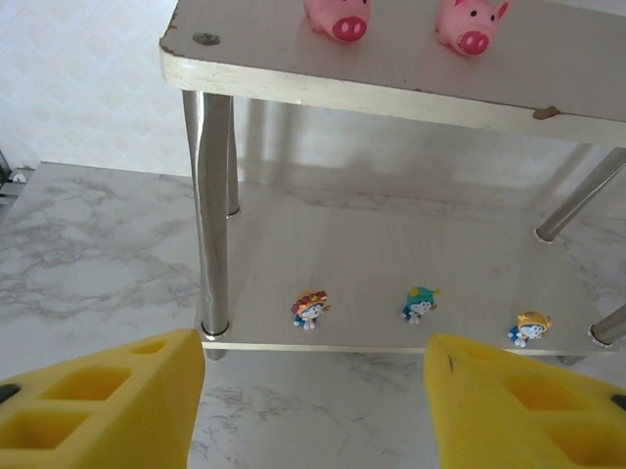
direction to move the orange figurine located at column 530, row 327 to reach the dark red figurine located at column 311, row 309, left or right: left
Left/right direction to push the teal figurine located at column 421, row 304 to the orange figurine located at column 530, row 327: right.
